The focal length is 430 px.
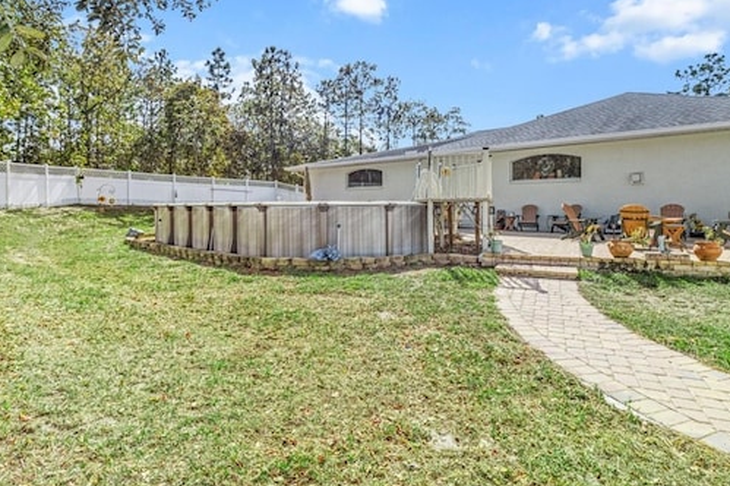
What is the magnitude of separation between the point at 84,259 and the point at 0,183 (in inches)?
389

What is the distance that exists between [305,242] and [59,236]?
8219mm

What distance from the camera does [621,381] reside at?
3.34 metres

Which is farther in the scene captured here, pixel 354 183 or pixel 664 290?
pixel 354 183

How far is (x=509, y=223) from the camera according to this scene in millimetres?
12626

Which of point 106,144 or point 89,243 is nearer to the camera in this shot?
point 89,243

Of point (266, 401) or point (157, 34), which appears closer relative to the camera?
point (266, 401)

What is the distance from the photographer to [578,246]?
344 inches

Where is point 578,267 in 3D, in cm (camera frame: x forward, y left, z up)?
(725, -373, -41)

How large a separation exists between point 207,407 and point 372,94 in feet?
117

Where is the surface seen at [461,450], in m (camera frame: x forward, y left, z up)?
(2.50, -0.56, -1.18)

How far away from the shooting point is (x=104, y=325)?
15.6 ft

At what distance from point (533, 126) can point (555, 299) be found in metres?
9.53

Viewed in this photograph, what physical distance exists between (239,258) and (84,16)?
5138 mm

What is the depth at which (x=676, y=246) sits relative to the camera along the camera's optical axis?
782cm

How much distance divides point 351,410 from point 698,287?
19.2 feet

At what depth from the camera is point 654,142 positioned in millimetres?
10214

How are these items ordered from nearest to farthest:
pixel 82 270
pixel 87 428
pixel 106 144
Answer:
pixel 87 428 → pixel 82 270 → pixel 106 144

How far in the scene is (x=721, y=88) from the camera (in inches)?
1214

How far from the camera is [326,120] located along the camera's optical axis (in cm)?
3476

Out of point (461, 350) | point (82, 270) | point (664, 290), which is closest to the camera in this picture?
point (461, 350)

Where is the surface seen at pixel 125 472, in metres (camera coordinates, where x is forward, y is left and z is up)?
(2.35, 1.23, -1.17)

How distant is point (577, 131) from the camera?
11350mm
